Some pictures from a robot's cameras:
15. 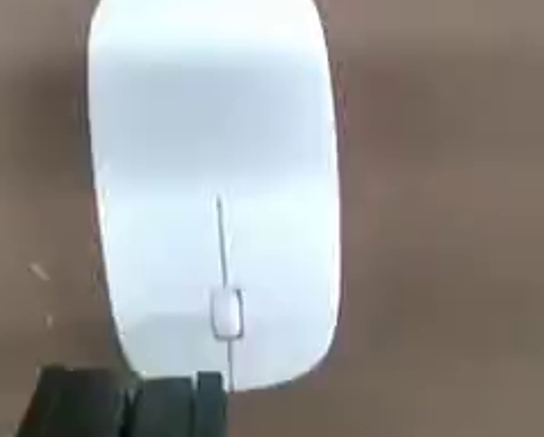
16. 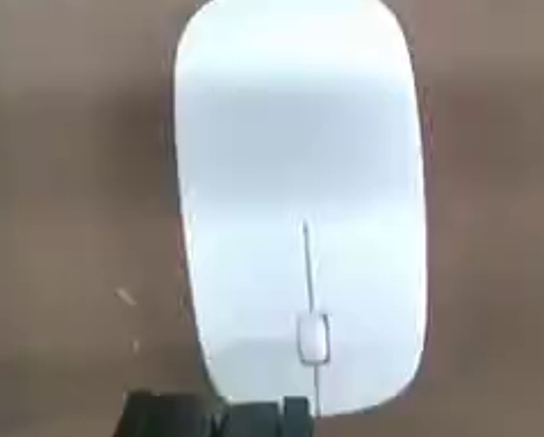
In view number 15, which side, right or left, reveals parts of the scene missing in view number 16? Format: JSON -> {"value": "right"}
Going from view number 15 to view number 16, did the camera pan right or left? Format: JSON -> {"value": "left"}
